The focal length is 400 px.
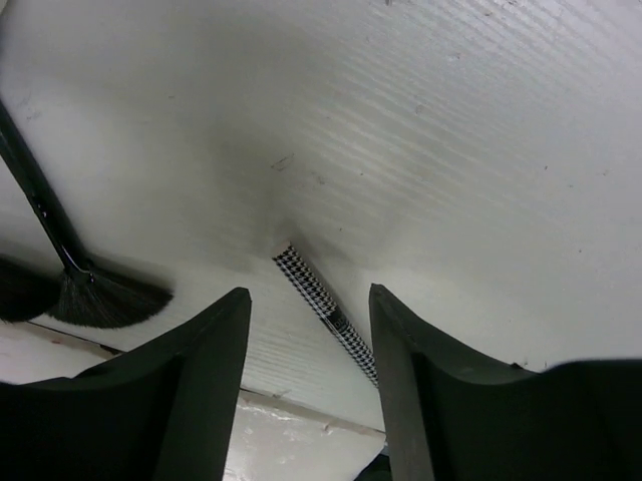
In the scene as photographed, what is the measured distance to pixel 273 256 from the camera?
0.157 m

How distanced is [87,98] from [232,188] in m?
0.054

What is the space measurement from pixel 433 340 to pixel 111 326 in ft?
0.479

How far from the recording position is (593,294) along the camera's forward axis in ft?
0.559

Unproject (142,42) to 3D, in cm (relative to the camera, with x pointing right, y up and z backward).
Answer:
(-5.5, 6.2, -12.0)

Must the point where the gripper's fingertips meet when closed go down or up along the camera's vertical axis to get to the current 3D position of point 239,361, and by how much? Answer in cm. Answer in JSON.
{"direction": "down", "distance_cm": 1.8}

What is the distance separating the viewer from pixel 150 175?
141 mm

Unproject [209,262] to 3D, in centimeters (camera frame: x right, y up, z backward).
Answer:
(-4.6, -0.8, -16.0)

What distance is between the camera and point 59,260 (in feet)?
0.517

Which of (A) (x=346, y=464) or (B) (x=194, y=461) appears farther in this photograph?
(A) (x=346, y=464)

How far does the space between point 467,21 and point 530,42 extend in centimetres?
2.1

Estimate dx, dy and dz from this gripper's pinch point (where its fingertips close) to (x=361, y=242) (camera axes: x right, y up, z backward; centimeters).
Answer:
(2.0, 2.0, -0.7)

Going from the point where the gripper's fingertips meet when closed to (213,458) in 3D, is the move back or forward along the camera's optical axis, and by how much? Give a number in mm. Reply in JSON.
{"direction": "back", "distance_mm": 53}

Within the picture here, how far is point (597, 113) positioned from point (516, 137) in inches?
1.07

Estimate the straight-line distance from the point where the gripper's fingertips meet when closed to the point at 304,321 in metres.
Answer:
0.030

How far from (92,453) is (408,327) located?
0.071 m

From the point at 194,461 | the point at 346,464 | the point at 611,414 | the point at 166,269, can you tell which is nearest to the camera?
the point at 611,414

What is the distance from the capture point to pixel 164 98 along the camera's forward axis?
0.128m

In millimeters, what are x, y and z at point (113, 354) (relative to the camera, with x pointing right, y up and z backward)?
(-99, -52, -185)

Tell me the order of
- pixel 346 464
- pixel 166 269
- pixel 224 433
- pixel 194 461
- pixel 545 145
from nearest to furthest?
pixel 194 461
pixel 224 433
pixel 545 145
pixel 166 269
pixel 346 464

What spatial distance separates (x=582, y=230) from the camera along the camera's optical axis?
0.508 ft

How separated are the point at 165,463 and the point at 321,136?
104 mm

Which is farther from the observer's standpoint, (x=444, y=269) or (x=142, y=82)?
(x=444, y=269)

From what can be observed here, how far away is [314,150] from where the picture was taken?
0.452 feet

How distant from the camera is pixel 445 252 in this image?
0.159 metres

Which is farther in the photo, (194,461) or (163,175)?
(163,175)

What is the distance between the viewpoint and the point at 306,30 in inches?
4.69
